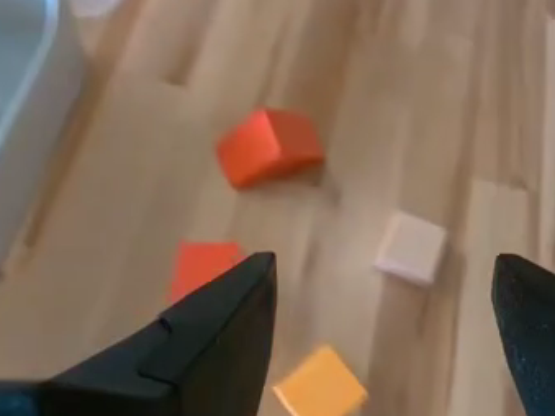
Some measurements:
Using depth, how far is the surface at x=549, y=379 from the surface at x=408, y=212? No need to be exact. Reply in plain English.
Measured point to point, the surface at x=549, y=379 and the surface at x=408, y=212 are 0.23 m apart.
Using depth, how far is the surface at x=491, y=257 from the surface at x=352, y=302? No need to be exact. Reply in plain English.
Measured point to point, the surface at x=491, y=257 and the surface at x=352, y=302 are 0.09 m apart.
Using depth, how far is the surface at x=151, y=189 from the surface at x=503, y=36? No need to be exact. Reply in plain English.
Measured point to point, the surface at x=151, y=189 and the surface at x=503, y=36 are 0.26 m apart.
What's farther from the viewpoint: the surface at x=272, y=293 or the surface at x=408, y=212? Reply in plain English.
Ranking the surface at x=272, y=293 and the surface at x=408, y=212 by depth, the farther comes out as the surface at x=408, y=212.
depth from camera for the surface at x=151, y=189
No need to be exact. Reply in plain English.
The surface at x=151, y=189 has a depth from the camera of 0.30 m.
